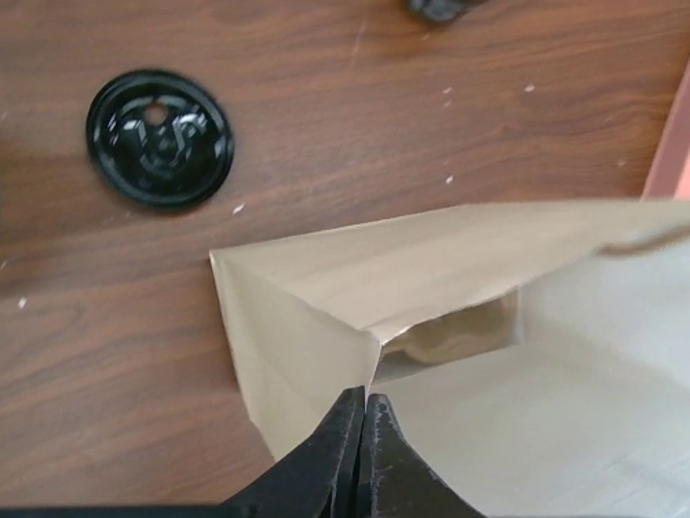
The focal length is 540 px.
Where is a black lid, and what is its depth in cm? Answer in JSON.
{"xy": [159, 134], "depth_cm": 35.7}
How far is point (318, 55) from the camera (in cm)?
40.3
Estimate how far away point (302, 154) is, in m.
0.403
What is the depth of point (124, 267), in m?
0.363
